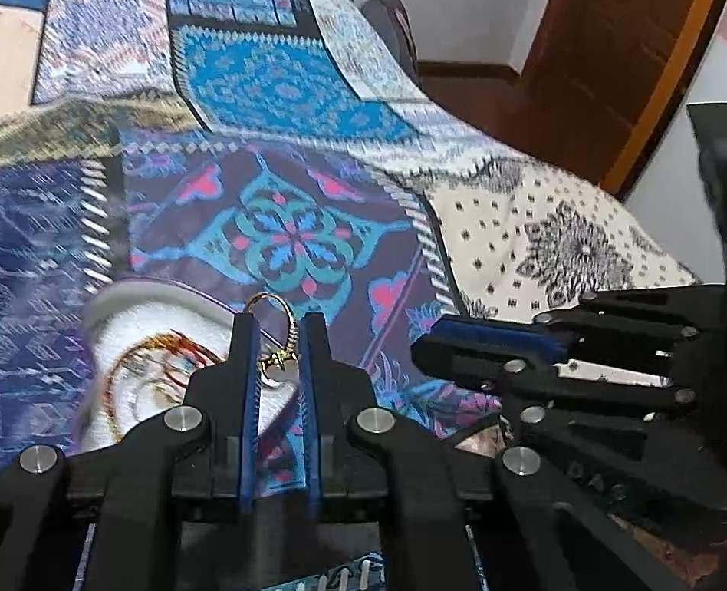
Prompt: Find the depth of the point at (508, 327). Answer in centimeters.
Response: Around 18.3 cm.

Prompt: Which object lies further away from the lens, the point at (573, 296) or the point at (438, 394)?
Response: The point at (573, 296) is the more distant one.

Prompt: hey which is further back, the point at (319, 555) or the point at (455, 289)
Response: The more distant is the point at (455, 289).

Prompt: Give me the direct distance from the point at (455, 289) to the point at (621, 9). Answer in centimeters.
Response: Somewhere around 190.1 cm.

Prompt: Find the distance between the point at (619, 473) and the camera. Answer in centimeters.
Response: 10.1 cm or so.

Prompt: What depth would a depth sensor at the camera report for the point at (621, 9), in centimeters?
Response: Close to 146.4 cm.

